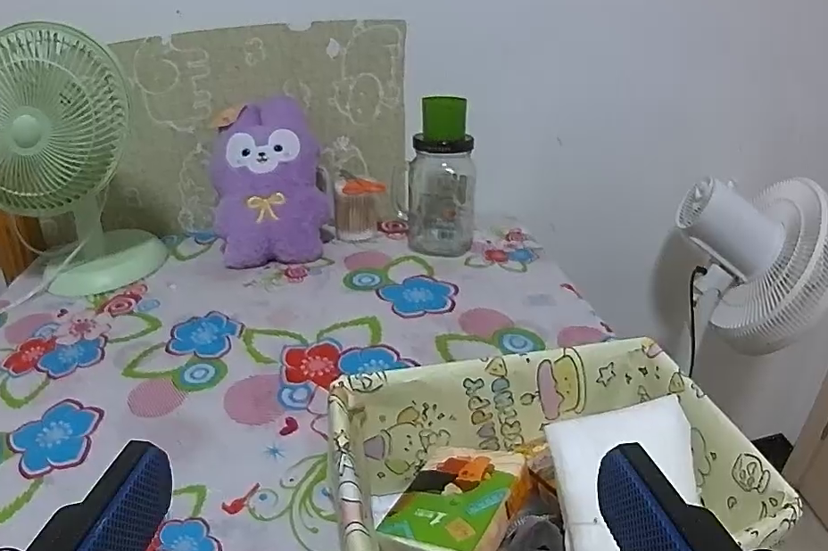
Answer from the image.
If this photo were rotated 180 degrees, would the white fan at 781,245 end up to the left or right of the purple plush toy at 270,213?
left
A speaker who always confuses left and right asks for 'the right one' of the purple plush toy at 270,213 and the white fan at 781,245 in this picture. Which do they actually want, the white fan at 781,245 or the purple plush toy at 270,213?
the purple plush toy
